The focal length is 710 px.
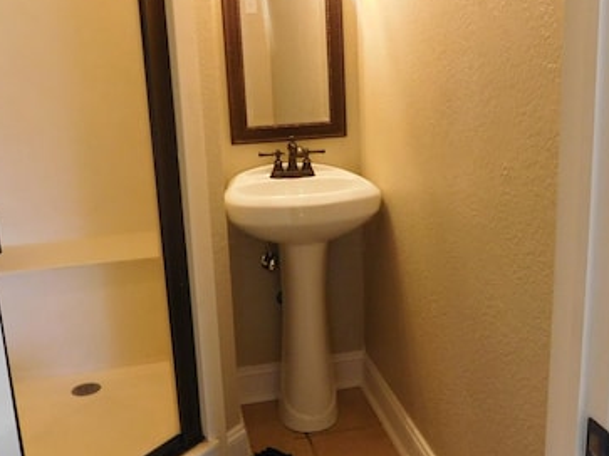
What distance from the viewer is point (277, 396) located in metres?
2.75

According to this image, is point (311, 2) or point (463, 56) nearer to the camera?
point (463, 56)

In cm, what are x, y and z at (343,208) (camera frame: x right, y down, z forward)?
(12, -6, 217)

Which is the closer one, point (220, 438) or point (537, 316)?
point (537, 316)

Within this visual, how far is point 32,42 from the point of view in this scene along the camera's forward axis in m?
2.55

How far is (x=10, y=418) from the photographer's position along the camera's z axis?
1.60m

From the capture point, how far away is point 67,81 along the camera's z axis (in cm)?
262

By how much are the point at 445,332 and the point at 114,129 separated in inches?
59.9

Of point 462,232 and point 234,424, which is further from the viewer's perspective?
point 234,424

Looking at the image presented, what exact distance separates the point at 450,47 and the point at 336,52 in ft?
2.82

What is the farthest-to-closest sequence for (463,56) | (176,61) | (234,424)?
1. (234,424)
2. (176,61)
3. (463,56)

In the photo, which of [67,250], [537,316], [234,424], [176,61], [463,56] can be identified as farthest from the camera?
[67,250]

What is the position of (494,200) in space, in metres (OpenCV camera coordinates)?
(0.40, -0.06, 1.48)

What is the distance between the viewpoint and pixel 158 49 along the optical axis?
1.93 m

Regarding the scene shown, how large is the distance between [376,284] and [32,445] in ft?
4.03

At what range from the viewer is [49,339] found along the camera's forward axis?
2.65 m

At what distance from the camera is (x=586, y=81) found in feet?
1.99

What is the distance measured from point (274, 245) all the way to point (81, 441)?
0.89m

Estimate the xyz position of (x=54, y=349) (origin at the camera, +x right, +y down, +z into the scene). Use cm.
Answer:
(-91, 44, 267)

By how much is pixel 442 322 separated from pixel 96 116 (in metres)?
1.54

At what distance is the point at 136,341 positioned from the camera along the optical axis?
8.94 ft

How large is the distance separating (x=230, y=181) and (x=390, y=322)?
0.73 meters

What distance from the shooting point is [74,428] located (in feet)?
7.78
